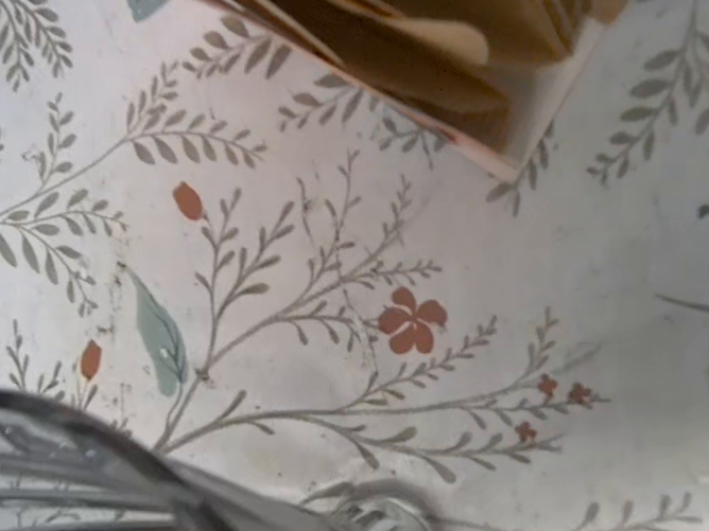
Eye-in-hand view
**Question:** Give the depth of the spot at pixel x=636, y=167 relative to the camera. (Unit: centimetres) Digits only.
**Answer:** 13.5

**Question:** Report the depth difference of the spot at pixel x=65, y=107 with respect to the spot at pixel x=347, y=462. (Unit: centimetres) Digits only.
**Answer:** 3.8

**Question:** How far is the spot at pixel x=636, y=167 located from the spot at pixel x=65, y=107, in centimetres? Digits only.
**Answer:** 14.5

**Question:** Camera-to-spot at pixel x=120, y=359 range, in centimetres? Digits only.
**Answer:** 19.1

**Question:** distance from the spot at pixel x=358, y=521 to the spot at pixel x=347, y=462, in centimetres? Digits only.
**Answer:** 1.3

